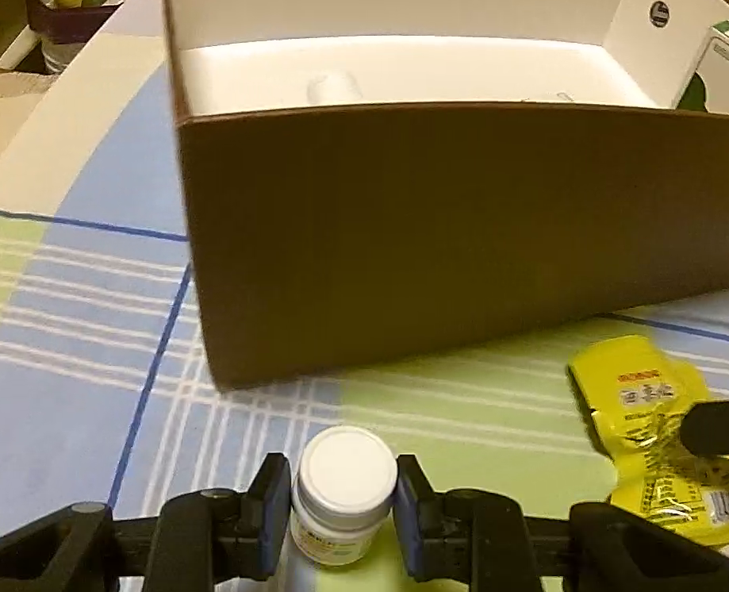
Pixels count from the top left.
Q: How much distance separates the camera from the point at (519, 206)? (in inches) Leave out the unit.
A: 6.8
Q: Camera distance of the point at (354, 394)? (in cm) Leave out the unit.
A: 22.1
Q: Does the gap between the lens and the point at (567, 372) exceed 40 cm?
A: no
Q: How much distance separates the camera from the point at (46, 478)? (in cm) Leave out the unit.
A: 18.0
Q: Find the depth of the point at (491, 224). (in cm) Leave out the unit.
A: 17.5
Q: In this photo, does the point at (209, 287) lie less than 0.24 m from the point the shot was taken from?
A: yes
